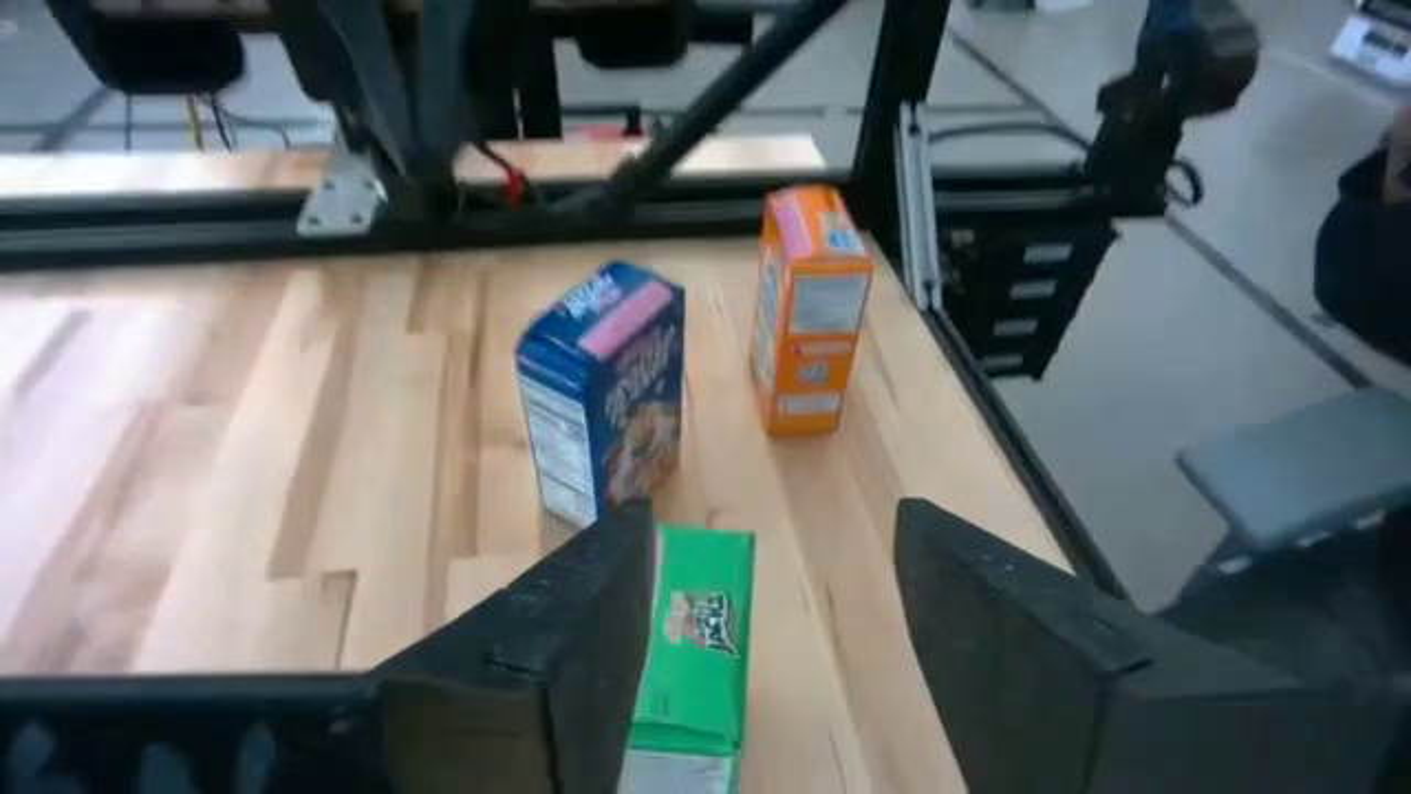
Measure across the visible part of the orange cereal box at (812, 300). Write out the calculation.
Physical size ≈ 14.2 cm
Endpoints: (800, 434), (823, 185)
Size in pixels = sqrt((823 - 800)^2 + (434 - 185)^2) = 250 px
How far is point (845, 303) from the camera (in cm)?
36.4
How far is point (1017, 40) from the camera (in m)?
3.65
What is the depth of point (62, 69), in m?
2.70
